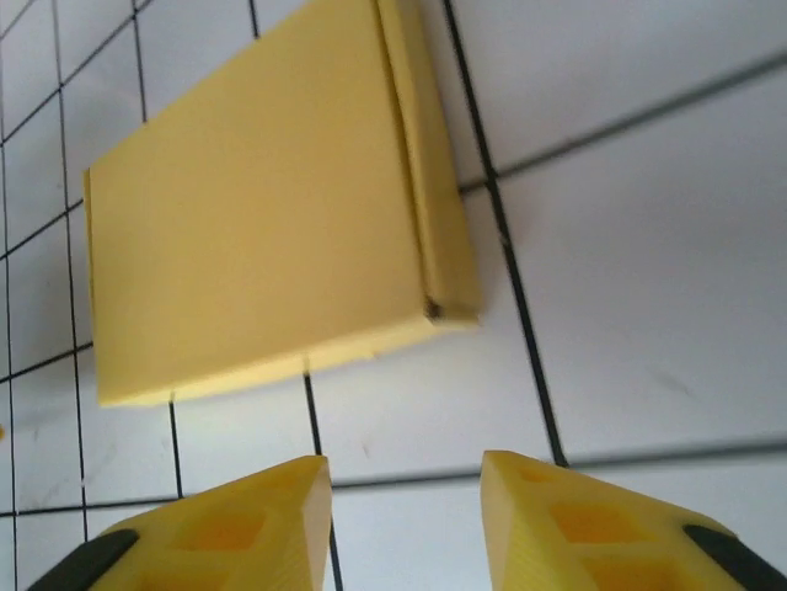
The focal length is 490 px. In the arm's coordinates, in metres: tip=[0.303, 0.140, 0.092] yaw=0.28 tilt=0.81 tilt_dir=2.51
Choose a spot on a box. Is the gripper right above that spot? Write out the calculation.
Box: pixel (258, 259)
Where the gripper would land: (533, 433)
Gap right in the image: about -0.093 m
Gap up in the image: about 0.065 m
Image right, in the arm's axes = (cos(yaw), sin(yaw)) = (cos(0.28), sin(0.28)) = (0.961, 0.276)
Image up, in the arm's axes = (-sin(yaw), cos(yaw)) = (-0.276, 0.961)
Move = gap right * image right + gap up * image up = -0.093 * (0.961, 0.276) + 0.065 * (-0.276, 0.961) = (-0.107, 0.037) m
New position = tip + move = (0.303, 0.140) + (-0.107, 0.037) = (0.196, 0.177) m
Length of the move = sqrt((-0.107)^2 + 0.037^2) = 0.113 m
Lined up (within 0.02 m)? 0.113 >= 0.02, so no
